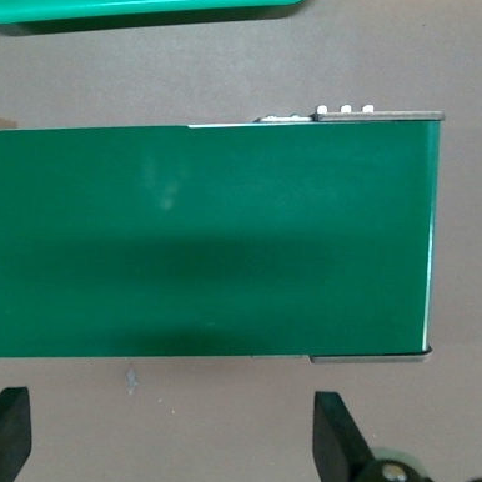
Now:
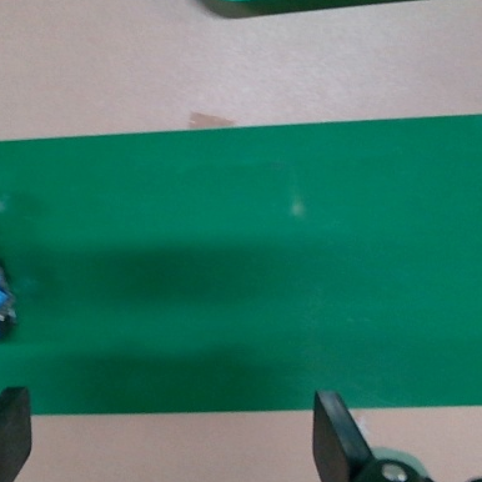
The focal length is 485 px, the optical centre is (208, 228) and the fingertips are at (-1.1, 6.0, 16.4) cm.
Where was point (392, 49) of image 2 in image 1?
[144, 66]
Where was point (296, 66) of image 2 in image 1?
[66, 78]
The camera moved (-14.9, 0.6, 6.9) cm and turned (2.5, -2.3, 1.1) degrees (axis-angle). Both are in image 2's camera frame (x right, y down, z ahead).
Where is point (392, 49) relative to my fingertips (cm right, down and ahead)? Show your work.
Same point in image 1: (144, 66)
Lens distortion: small
Without the rotation = (144, 66) rotated by (-2.5, 2.3, -1.1) degrees = (162, 91)
Shift in x = 162 - 392 = -230 px
Pixels from centre = 162 - 208 = -46 px
Depth = (focal length · move right - pixels from centre · move ahead) / shift = (485 · (-14.9) - (-46) · 6.9) / (-230) = (-7226.5 - (-317.4)) / (-230) = -6909.1 / (-230) = 30.0 cm
Right of the camera ≈ 11.5 cm
Down from the camera ≈ -11.2 cm
Offset = (right, down, depth) - fingertips = (11.5, -11.2, 30.0) - (-1.1, 6.0, 16.4) = (12.6, -17.2, 13.6) cm
Would the fingertips close on that exact spot? no
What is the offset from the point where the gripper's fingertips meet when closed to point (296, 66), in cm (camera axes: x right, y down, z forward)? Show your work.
Same point in image 1: (66, 78)
Lens distortion: small
Without the rotation = (66, 78) rotated by (-2.5, 2.3, -1.1) degrees = (86, 105)
Shift in x = 86 - 296 = -210 px
Pixels from centre = 86 - 208 = -122 px
Depth = (focal length · move right - pixels from centre · move ahead) / shift = (485 · (-14.9) - (-122) · 6.9) / (-210) = (-7226.5 - (-841.8)) / (-210) = -6384.7 / (-210) = 30.4 cm
Right of the camera = (x - centre x) · depth / focal length = (296 - 208) · 30.4 / 485 = 5.5 cm
Down from the camera = (y - centre y) · depth / focal length = (66 - 228) · 30.4 / 485 = -10.2 cm
Offset = (right, down, depth) - fingertips = (5.5, -10.2, 30.4) - (-1.1, 6.0, 16.4) = (6.6, -16.2, 14.0) cm
Would the fingertips close on that exact spot? no
